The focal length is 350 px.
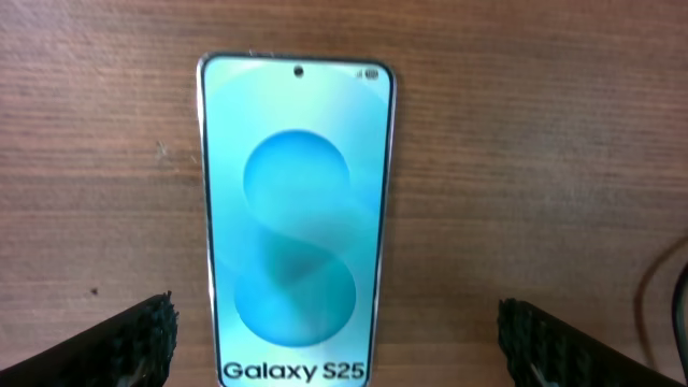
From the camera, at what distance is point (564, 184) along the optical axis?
0.508ft

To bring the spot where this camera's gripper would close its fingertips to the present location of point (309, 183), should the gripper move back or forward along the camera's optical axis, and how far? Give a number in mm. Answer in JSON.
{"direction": "forward", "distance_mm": 40}

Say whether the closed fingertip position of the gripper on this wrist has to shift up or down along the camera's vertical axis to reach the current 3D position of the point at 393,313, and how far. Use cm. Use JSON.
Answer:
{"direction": "down", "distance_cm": 2.2}

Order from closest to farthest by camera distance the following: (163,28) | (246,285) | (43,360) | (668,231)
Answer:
1. (43,360)
2. (163,28)
3. (246,285)
4. (668,231)

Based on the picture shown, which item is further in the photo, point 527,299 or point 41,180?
point 527,299

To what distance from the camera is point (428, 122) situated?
142 millimetres

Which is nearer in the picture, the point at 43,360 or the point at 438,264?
the point at 43,360

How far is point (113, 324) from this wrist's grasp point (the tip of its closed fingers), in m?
0.05

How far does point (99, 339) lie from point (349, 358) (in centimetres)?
11.3

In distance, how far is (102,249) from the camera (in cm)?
14.3

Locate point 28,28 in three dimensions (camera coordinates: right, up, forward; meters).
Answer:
(-0.110, 0.058, 0.120)

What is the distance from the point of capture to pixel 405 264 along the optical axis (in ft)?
0.52

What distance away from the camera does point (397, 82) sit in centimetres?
13.6

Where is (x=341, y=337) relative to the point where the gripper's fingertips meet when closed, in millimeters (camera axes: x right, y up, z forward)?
(0, -29, 59)

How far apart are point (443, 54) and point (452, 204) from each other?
0.06 m

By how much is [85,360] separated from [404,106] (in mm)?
123

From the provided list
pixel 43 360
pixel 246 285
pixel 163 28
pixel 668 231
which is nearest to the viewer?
pixel 43 360

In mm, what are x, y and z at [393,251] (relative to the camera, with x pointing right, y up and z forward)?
(22, -25, 155)

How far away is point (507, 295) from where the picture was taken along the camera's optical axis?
0.17 meters

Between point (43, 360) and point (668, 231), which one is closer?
point (43, 360)

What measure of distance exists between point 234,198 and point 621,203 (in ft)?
0.57

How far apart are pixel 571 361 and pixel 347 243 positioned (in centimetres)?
8.6

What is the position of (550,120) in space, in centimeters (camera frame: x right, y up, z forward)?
(8.7, 3.1, 14.7)

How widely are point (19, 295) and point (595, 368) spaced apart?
20.0 centimetres

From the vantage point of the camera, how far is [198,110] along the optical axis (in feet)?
0.43

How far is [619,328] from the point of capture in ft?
0.59

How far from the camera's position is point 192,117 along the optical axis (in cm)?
13.3
